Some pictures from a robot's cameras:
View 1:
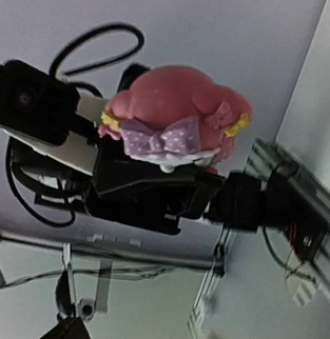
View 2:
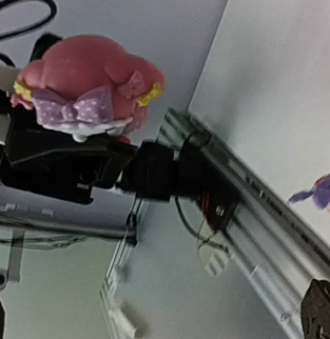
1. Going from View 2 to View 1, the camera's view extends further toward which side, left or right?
left
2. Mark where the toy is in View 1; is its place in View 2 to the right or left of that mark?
left
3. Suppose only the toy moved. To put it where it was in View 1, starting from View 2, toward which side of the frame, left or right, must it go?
right
